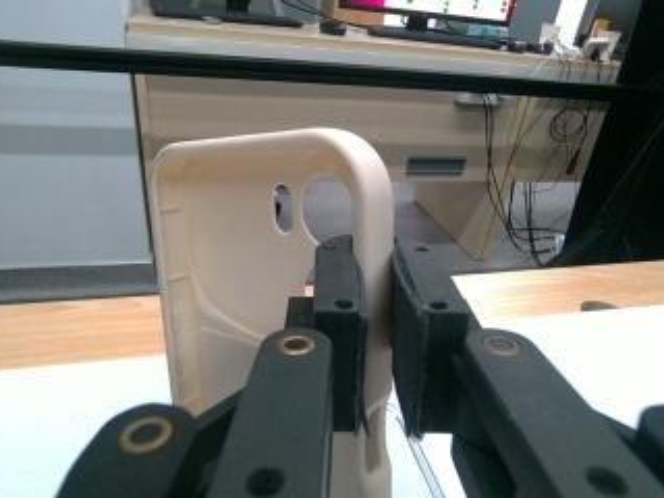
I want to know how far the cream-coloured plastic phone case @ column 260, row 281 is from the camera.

0.13 m

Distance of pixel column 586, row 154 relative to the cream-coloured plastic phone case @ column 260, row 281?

1.77 m

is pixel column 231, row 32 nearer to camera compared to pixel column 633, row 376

no

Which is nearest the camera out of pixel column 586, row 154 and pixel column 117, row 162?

pixel column 117, row 162

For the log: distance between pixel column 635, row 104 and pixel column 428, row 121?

0.56 m

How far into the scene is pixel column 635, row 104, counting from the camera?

1.22 m

